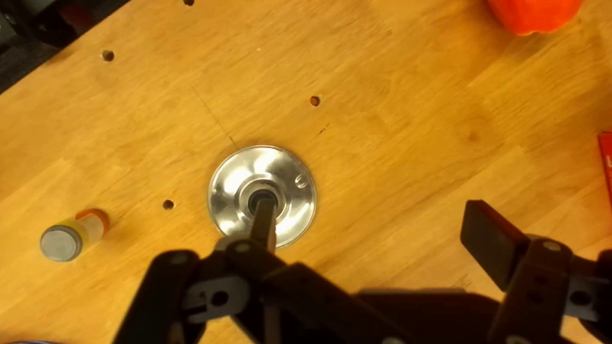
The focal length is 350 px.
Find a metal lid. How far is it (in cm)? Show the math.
Position in the image: (262, 172)
Edges: (211, 181), (315, 207)
Size in pixels = √((315 - 211)² + (207 - 181)²) = 107 px
Real size ≈ 9.5 cm
Depth = focal length · real size / size in pixels = 350 · 9.5 / 107 = 31.1 cm
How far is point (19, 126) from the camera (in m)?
0.292
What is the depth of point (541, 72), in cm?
32.5
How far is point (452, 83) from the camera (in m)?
0.319
